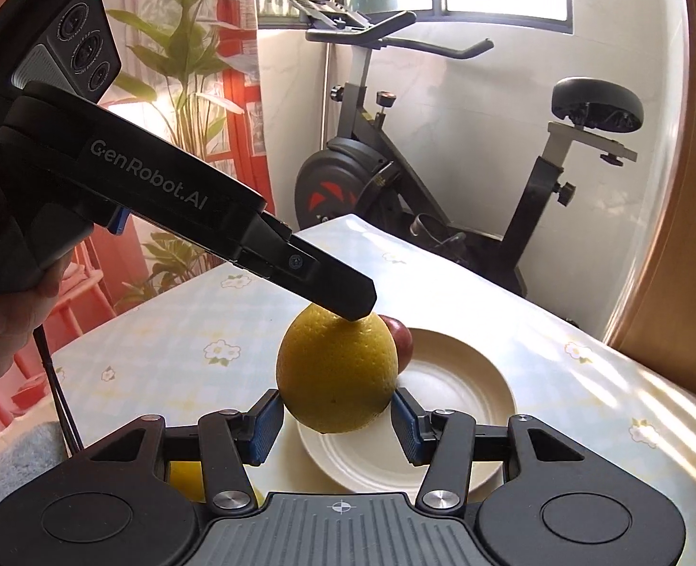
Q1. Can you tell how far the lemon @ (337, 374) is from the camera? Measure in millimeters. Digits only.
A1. 120

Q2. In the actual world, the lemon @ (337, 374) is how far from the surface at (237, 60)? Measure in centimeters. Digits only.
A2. 86.0

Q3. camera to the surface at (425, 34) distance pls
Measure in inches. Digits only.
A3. 37.3

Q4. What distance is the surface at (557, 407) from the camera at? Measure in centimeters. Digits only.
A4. 30.5

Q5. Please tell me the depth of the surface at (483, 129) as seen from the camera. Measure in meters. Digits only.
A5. 0.991

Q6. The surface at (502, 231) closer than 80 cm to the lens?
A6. No.

